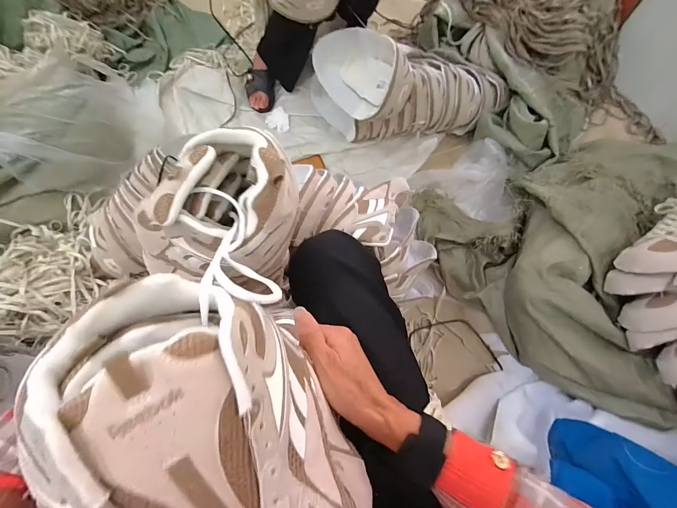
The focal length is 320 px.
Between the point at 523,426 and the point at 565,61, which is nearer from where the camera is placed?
the point at 523,426

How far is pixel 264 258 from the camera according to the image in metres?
0.336

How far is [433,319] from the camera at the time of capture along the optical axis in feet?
2.616

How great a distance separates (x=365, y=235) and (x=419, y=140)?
0.544 m

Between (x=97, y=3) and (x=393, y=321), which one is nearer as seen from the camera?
(x=393, y=321)

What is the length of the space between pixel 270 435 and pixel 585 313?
0.640 meters

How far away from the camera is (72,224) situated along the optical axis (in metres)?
0.843

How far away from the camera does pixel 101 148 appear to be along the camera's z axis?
903 mm

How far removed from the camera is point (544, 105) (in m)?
0.816

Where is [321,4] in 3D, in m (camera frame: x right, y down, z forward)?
(-0.038, -0.555, 0.716)

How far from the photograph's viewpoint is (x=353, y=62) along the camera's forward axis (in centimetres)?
81.2

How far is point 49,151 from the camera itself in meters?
0.810

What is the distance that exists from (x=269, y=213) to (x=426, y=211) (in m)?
0.627

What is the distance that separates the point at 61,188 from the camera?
2.728 feet

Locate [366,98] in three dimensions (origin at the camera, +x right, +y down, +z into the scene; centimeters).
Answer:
(7.2, -39.7, 82.1)

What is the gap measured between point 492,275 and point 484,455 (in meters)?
0.585

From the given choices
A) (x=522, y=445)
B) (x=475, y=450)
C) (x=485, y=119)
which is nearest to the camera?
(x=475, y=450)

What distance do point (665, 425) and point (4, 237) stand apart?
146.0cm

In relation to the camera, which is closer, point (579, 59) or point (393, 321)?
point (393, 321)

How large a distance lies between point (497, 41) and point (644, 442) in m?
0.966

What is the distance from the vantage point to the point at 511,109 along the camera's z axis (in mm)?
814

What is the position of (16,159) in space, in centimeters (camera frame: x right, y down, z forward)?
(-75.1, -22.0, 75.0)

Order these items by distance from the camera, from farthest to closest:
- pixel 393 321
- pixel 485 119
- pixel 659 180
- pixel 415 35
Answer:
pixel 415 35 → pixel 485 119 → pixel 659 180 → pixel 393 321
